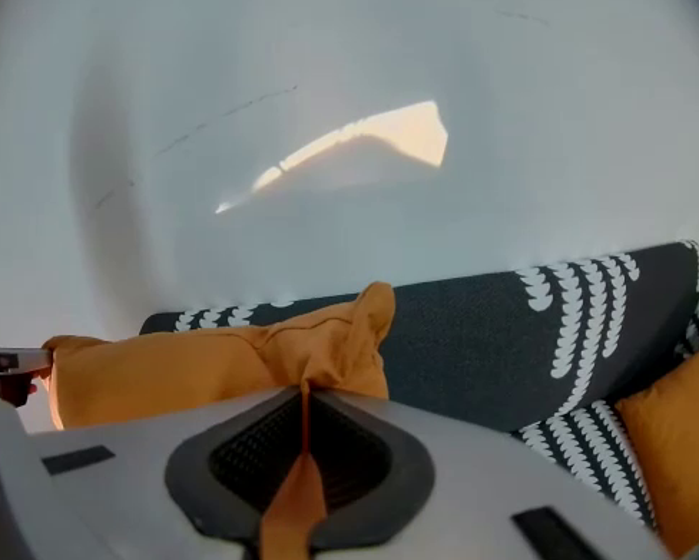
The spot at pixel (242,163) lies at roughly 244 millimetres from the camera.
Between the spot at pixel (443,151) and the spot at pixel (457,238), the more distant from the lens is the spot at pixel (457,238).
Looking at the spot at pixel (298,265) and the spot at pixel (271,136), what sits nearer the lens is the spot at pixel (271,136).
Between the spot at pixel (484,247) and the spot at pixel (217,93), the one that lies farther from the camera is the spot at pixel (484,247).
